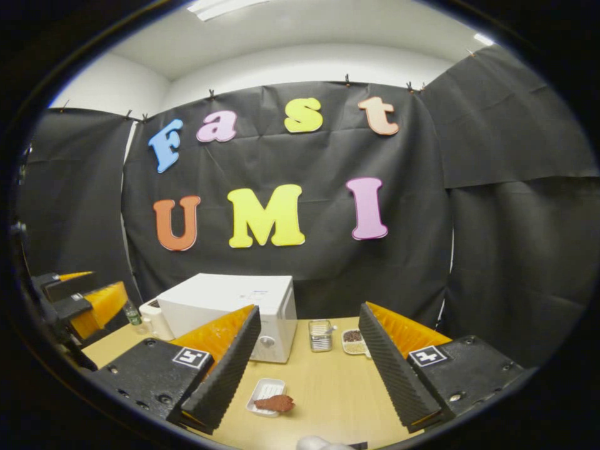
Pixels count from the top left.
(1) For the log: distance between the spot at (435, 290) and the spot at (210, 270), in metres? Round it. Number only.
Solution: 1.18
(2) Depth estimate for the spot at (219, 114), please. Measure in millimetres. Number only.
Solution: 882
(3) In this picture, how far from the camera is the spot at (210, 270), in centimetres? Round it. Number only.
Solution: 93
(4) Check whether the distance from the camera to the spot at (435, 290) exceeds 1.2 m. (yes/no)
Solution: No.
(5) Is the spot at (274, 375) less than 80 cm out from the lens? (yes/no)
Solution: Yes.
